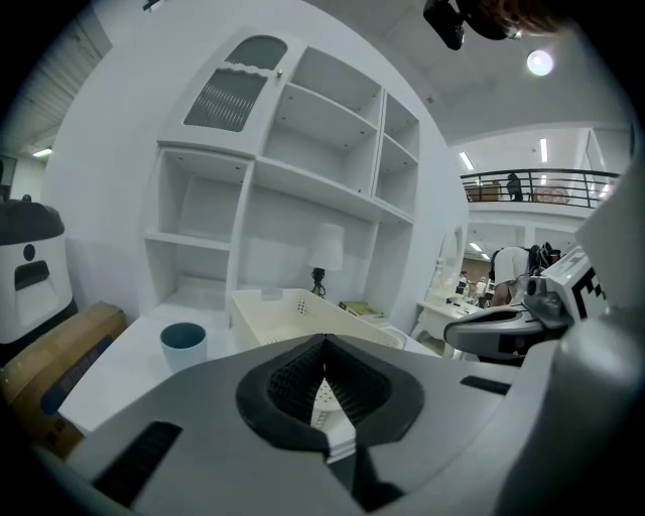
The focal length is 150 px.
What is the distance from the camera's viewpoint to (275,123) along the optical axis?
53.8 centimetres

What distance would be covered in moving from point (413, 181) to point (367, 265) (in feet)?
1.722

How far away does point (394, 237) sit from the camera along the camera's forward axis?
748mm

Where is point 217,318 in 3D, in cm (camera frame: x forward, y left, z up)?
(42.1, 34.1, -19.1)

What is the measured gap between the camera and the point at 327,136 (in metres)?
0.603

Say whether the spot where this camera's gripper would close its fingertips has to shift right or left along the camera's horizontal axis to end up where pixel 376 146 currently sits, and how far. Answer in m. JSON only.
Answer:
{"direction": "right", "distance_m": 0.207}

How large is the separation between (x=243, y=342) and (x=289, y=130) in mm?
836

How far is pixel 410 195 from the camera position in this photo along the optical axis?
659 millimetres

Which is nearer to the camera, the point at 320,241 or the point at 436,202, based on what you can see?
the point at 320,241

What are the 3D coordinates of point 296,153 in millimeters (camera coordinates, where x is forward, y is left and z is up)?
(615, 117, 494)

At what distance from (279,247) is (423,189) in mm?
1126

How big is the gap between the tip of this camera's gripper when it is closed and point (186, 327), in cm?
28.2

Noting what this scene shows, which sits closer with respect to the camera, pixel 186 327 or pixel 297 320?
pixel 186 327

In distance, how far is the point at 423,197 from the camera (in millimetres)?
990

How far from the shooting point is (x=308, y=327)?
479 millimetres

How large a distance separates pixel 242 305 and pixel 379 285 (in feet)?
2.230

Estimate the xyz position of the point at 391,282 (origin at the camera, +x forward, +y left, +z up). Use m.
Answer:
(0.729, -0.351, -0.113)

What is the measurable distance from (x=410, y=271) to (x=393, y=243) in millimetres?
461

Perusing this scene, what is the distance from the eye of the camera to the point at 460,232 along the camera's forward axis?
1367 mm

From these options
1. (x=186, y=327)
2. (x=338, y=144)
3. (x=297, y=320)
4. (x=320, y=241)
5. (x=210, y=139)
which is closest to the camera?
(x=186, y=327)

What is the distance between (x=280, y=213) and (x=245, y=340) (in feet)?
1.767

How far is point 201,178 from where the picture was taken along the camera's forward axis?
471 mm

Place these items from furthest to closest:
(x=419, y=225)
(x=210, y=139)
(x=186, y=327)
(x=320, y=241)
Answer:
(x=419, y=225) > (x=320, y=241) > (x=210, y=139) > (x=186, y=327)

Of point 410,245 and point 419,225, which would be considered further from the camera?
point 419,225

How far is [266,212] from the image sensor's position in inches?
24.69

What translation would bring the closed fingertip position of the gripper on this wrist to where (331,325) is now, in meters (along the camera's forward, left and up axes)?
(0.312, -0.018, -0.134)

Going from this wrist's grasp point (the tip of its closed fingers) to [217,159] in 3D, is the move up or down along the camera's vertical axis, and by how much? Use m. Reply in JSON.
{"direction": "up", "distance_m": 0.334}
